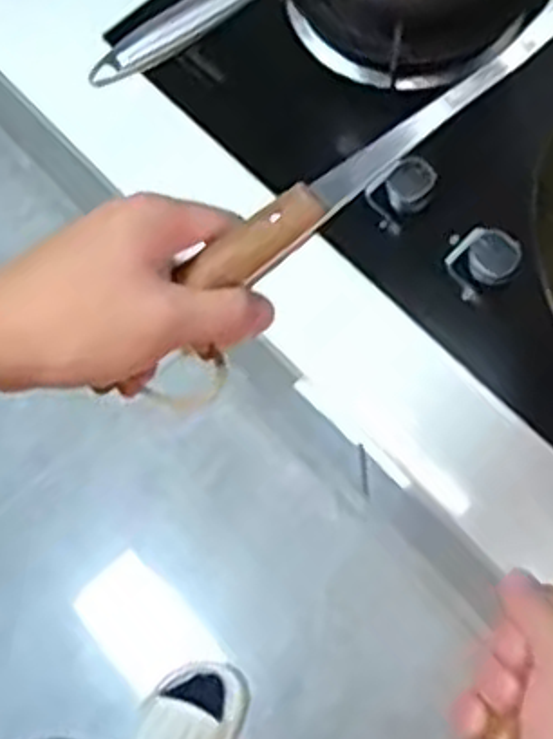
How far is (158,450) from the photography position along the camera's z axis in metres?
1.787

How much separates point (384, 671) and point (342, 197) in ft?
4.225

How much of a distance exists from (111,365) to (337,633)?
4.302 feet

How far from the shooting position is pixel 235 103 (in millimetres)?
1030

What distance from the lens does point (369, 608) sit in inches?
66.61

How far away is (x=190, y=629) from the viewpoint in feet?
5.748

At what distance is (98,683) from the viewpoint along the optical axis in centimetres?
172.4

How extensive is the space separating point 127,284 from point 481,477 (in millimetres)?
1272

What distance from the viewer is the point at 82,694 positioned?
171.7 cm

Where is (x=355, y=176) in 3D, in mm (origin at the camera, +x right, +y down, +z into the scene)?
(37, -91, 494)

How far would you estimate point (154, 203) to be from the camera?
1.609ft

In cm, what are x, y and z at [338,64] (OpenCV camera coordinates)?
(6.1, -30.4, 102.7)

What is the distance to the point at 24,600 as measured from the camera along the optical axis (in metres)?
1.779

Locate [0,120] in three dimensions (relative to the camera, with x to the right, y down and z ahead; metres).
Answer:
(-0.527, -0.481, 2.050)

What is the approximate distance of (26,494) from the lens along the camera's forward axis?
5.884ft
